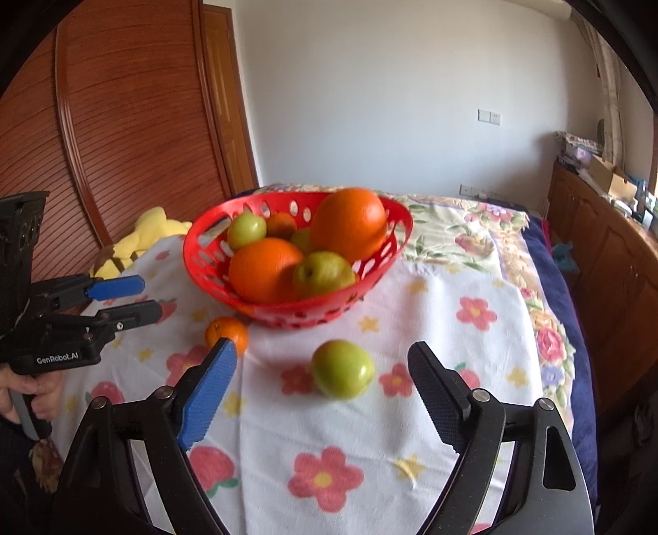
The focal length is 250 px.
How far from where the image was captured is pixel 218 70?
1377 millimetres

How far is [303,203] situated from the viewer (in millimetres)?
359

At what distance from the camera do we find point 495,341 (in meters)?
0.222

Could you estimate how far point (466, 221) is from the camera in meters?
0.923

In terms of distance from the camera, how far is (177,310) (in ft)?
1.010

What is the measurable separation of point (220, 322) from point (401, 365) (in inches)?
7.09

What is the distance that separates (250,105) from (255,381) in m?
2.262

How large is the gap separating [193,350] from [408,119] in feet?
6.058

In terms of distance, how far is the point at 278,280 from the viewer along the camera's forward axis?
24.9cm

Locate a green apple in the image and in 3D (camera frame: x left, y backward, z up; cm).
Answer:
(342,369), at (-1.5, -18.3, -7.4)

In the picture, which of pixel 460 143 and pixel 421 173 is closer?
pixel 460 143

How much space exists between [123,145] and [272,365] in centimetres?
94.3

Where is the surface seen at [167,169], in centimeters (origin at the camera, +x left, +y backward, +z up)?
(63.6, -84.1, 42.4)

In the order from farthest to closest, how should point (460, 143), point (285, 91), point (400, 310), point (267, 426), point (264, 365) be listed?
point (285, 91) → point (460, 143) → point (400, 310) → point (264, 365) → point (267, 426)

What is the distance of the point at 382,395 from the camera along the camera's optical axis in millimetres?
200

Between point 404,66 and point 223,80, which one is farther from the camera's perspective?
point 223,80

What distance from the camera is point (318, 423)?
0.186 meters

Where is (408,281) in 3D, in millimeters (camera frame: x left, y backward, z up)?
(-110, -313, -11)

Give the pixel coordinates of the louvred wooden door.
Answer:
(123,136)
